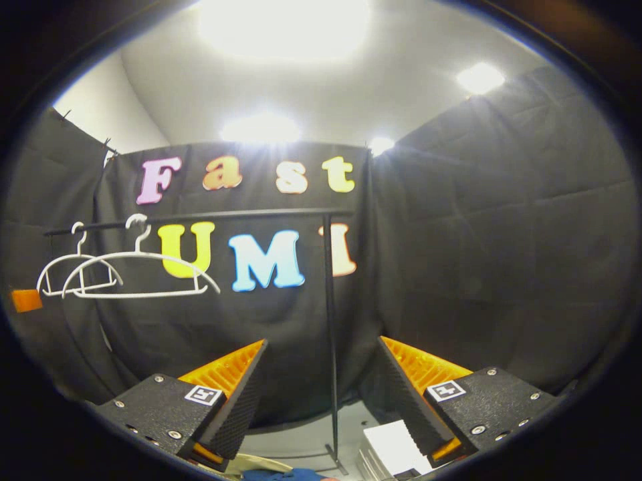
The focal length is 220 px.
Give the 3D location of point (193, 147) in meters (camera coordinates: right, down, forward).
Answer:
(-0.778, -0.649, 1.033)

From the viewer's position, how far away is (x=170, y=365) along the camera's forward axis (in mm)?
665

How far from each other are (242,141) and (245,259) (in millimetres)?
825

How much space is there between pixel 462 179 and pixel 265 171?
0.99 meters

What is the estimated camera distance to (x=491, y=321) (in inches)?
19.22

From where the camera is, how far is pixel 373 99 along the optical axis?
1.89 m

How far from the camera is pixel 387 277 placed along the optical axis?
3.507 feet

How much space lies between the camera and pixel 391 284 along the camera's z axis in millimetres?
1035

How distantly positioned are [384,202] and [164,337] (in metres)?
1.40

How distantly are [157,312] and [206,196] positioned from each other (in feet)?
2.36

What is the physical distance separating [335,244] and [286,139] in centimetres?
82.8

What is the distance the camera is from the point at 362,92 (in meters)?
1.79

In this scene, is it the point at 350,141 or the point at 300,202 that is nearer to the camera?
the point at 300,202

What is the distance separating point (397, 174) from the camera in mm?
1048

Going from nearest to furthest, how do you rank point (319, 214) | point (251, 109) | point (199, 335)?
point (319, 214), point (199, 335), point (251, 109)

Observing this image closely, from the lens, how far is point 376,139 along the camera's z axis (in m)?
2.65

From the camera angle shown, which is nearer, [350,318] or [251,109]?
[350,318]

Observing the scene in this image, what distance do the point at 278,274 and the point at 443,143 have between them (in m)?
1.02

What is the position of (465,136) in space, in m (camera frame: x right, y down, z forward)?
(0.571, -0.473, 0.613)

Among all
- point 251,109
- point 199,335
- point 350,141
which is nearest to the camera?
point 199,335

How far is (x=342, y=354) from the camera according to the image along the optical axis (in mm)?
1012

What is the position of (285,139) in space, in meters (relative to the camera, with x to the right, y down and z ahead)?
(-0.225, -0.735, 1.230)
